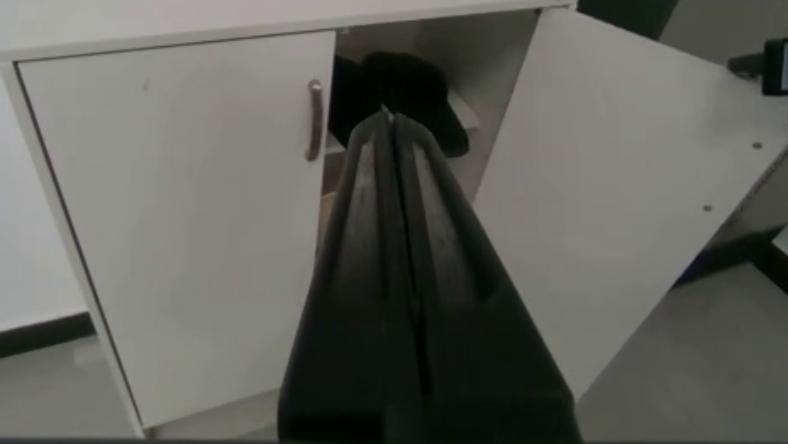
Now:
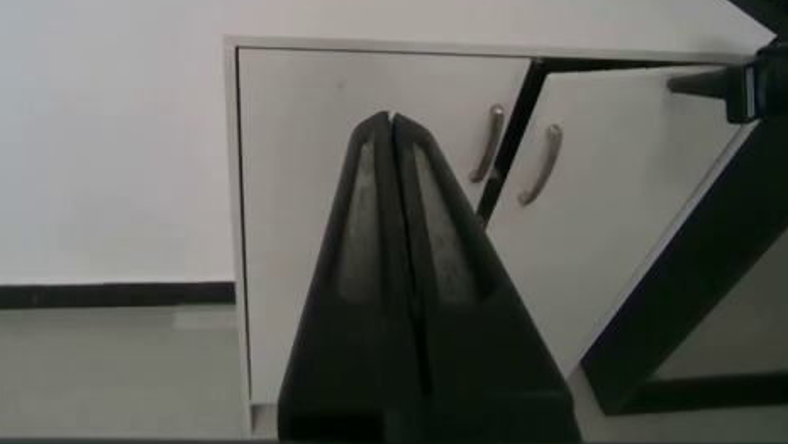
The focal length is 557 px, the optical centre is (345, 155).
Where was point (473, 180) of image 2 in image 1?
[309, 158]
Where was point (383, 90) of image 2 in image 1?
[196, 83]
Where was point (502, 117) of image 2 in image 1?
[321, 92]
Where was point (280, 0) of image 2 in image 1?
[64, 5]
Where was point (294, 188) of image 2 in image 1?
[125, 201]
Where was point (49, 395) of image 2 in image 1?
out of view
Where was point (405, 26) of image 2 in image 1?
[204, 14]
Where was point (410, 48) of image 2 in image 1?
[211, 36]
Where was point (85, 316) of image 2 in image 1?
out of view
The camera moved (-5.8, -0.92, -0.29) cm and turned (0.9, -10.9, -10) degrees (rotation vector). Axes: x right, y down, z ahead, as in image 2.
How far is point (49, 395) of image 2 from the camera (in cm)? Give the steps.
Same point in image 1: out of view, so can't triangulate
Depth ~ 99.5 cm
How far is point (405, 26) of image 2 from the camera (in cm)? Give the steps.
Same point in image 1: (204, 14)
Lens distortion: small
With the camera's turn undone = (204, 14) rotated by (-0.9, 10.9, 10) degrees = (337, 14)
Parallax in x = 337 - 405 = -68 px
Pixels from centre = 337 - 345 = -8 px
Depth = (focal length * move right - pixels from centre * move ahead) / parallax = (557 * (-5.8) - (-8) * (-0.29)) / (-68) = (-3230.6 - 2.32) / (-68) = -3232.92 / (-68) = 47.5 cm
